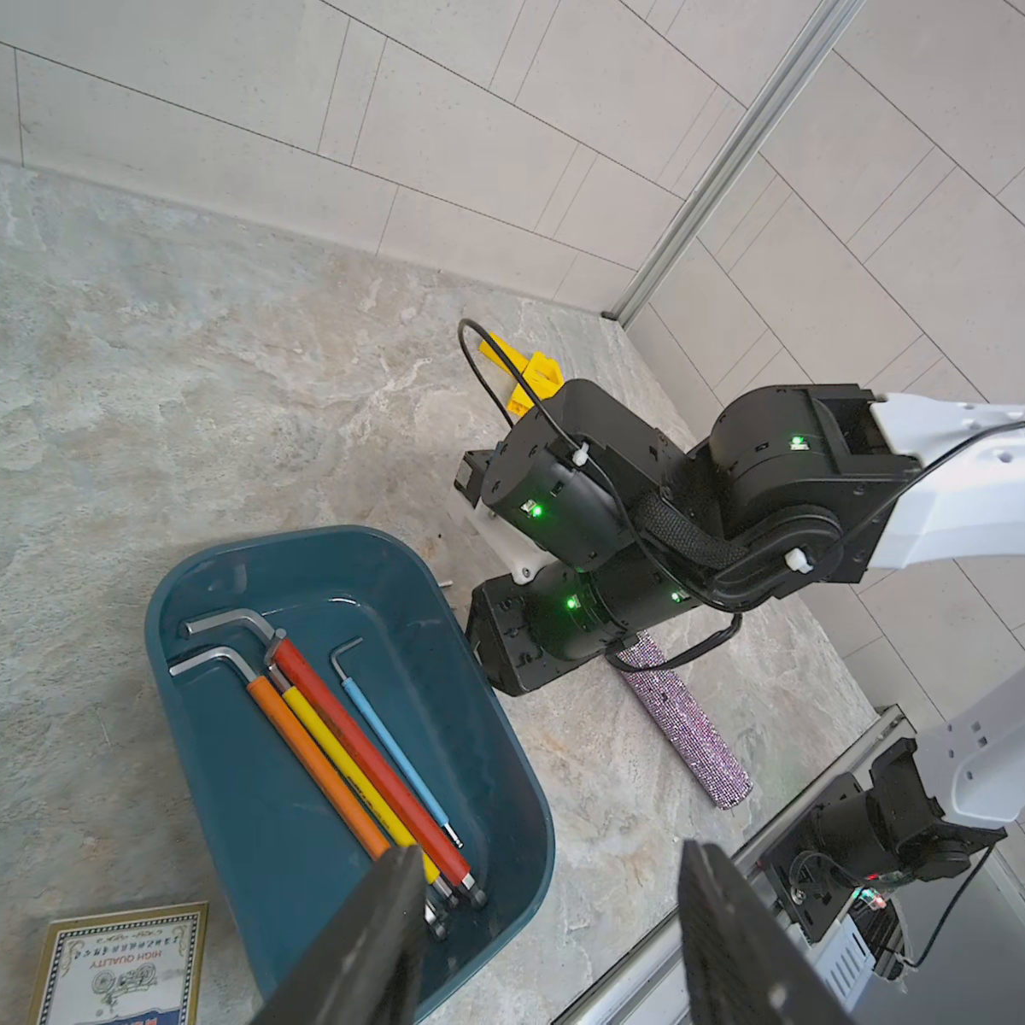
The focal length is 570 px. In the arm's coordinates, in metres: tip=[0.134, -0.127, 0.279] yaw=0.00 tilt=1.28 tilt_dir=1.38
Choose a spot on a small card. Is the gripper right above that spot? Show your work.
Small card: at (121, 963)
Spot straight below the gripper: (246, 1018)
Error right in the picture ≈ -0.057 m
Error up in the picture ≈ 0.013 m
Picture right, in the arm's axes = (cos(yaw), sin(yaw)) = (cos(0.00), sin(0.00)) = (1.000, 0.000)
Picture up, in the arm's axes = (-sin(yaw), cos(yaw)) = (0.000, 1.000)
Move = error right * picture right + error up * picture up = -0.057 * (1.000, 0.000) + 0.013 * (0.000, 1.000) = (-0.057, 0.013) m
Target = tip + move = (0.134, -0.127) + (-0.057, 0.013) = (0.077, -0.114) m
Distance to move = sqrt((-0.057)^2 + 0.013^2) = 0.058 m
Lined up (within 0.02 m)? 0.058 >= 0.02, so no
